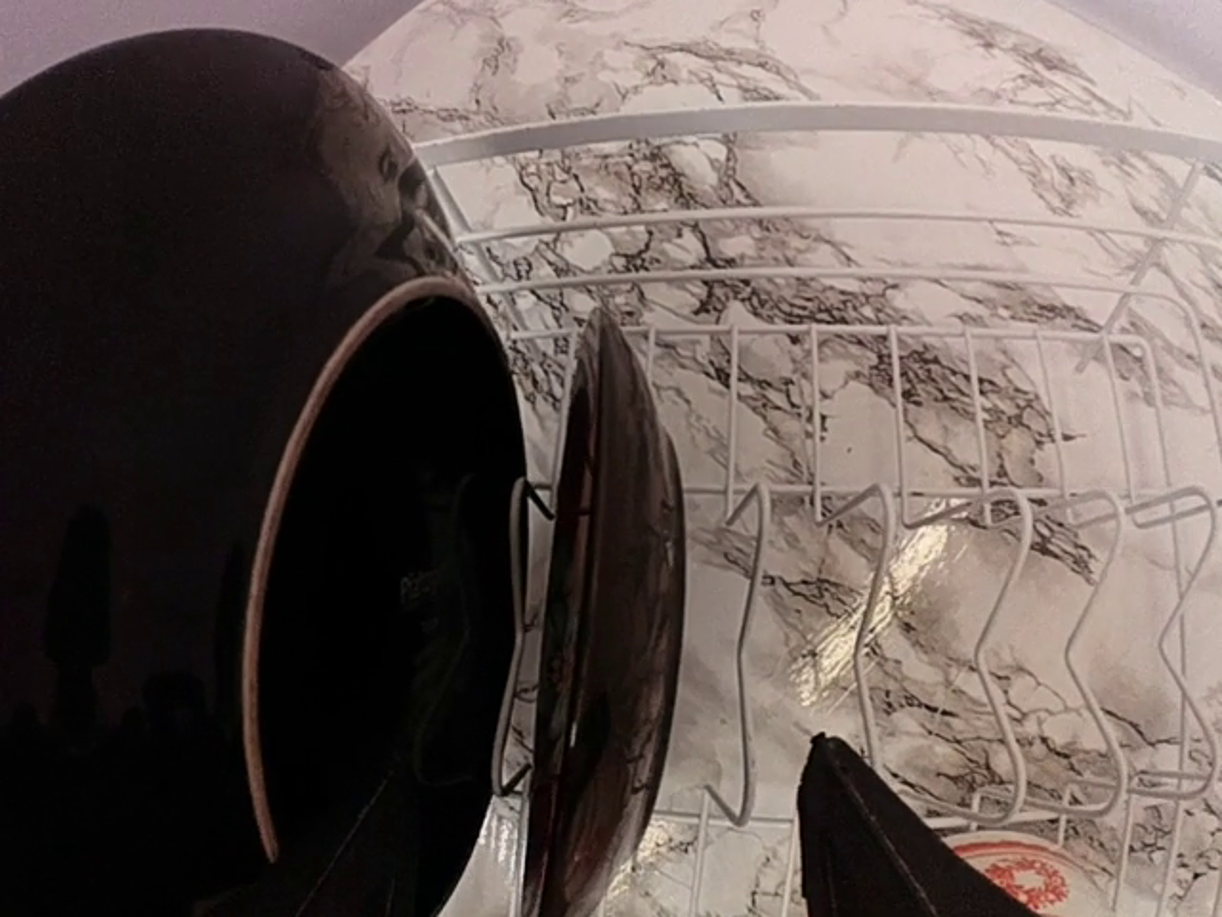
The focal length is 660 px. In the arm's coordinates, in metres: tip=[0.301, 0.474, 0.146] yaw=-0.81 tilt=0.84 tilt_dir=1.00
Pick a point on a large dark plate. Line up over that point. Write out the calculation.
Large dark plate: pixel (613, 621)
Going straight down, the gripper lands at: (602, 786)
Error right in the image ≈ 0.005 m
Error up in the image ≈ 0.026 m
Image right, in the arm's axes = (cos(yaw), sin(yaw)) = (cos(-0.81), sin(-0.81)) = (0.689, -0.724)
Image up, in the arm's axes = (-sin(yaw), cos(yaw)) = (0.724, 0.689)
Move = error right × image right + error up × image up = 0.005 × (0.689, -0.724) + 0.026 × (0.724, 0.689) = (0.022, 0.014) m
New position = tip + move = (0.301, 0.474) + (0.022, 0.014) = (0.323, 0.488) m
Distance to move = √(0.022² + 0.014²) = 0.026 m
Lined up before the move (within 0.02 m)? 0.026 ≥ 0.02, so no
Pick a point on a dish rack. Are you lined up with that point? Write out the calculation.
Dish rack: pixel (1152, 497)
Going straight down, the gripper lands at: (602, 786)
Error right in the image ≈ 0.191 m
Error up in the image ≈ 0.064 m
Image right, in the arm's axes = (cos(yaw), sin(yaw)) = (cos(-0.81), sin(-0.81)) = (0.689, -0.724)
Image up, in the arm's axes = (-sin(yaw), cos(yaw)) = (0.724, 0.689)
Move = error right × image right + error up × image up = 0.191 × (0.689, -0.724) + 0.064 × (0.724, 0.689) = (0.178, -0.094) m
New position = tip + move = (0.301, 0.474) + (0.178, -0.094) = (0.479, 0.380) m
Distance to move = √(0.178² + (-0.094)²) = 0.201 m
Lined up (within 0.02 m)? 0.201 ≥ 0.02, so no
